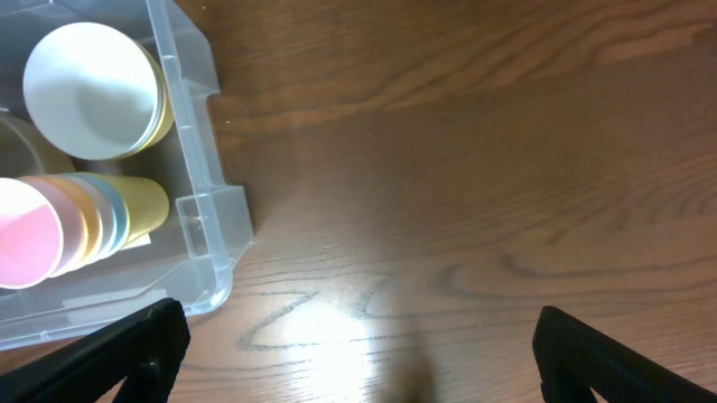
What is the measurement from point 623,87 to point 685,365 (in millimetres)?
321

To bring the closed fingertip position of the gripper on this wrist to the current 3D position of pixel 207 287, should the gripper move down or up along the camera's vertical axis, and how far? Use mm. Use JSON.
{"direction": "down", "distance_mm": 36}

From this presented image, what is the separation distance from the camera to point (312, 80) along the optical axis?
0.385m

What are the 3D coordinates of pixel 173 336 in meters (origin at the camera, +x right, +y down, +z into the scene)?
(-0.047, 0.035, 0.093)

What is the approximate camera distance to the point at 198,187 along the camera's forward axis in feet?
0.833

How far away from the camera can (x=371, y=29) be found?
1.238 ft

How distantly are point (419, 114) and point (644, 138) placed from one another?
0.241 meters

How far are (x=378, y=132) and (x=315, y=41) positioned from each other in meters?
0.115

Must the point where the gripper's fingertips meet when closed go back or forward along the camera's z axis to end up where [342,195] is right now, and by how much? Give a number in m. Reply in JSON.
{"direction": "forward", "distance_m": 0.304}

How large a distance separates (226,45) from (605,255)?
0.470 metres

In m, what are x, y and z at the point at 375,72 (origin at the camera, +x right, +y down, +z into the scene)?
(0.022, -0.135, 0.382)

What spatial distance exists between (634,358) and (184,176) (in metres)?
0.412

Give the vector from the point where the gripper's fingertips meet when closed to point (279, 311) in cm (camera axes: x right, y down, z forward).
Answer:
(-8.7, 9.3, 32.2)

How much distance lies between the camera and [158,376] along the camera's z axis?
8.6cm

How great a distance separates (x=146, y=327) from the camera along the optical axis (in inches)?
3.26

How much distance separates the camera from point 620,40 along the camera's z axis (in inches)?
14.64

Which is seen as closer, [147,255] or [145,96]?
[145,96]

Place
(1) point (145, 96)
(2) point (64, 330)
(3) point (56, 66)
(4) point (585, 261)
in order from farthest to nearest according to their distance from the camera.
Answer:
1. (4) point (585, 261)
2. (1) point (145, 96)
3. (3) point (56, 66)
4. (2) point (64, 330)

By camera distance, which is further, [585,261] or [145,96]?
[585,261]

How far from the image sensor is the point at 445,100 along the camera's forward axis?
1.259 feet

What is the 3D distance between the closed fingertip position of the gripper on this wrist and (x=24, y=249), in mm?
270

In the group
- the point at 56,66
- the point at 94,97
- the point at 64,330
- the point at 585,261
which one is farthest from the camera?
the point at 585,261

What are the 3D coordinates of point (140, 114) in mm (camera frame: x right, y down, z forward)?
(-221, -88, 371)

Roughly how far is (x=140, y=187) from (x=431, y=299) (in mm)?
325

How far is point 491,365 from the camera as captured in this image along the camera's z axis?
0.416m

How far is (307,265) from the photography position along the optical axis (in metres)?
0.409

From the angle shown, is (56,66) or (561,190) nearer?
(56,66)
